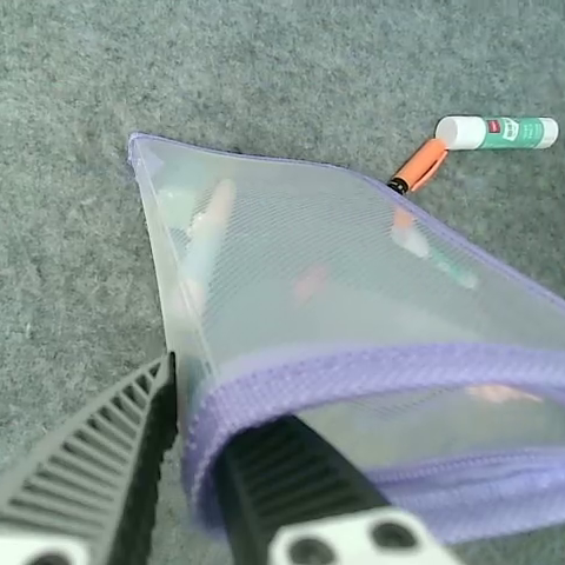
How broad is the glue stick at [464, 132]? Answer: approx. 19 mm
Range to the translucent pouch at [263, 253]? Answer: approx. 178 mm
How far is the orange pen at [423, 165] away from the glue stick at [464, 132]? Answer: approx. 32 mm
